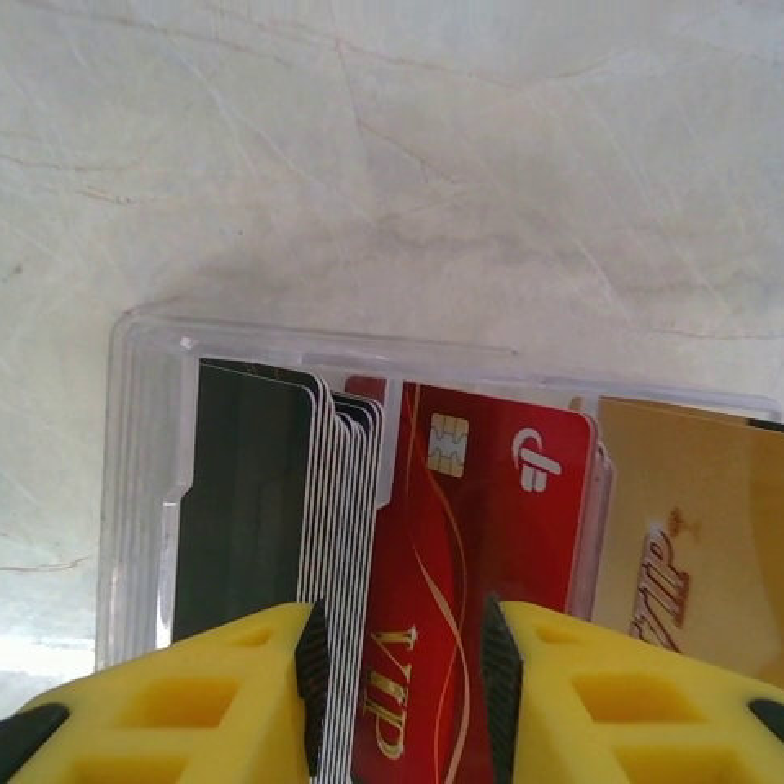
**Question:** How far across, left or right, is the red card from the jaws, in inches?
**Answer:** Right by 0.5 inches.

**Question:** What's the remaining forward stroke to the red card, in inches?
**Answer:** 0.7 inches.

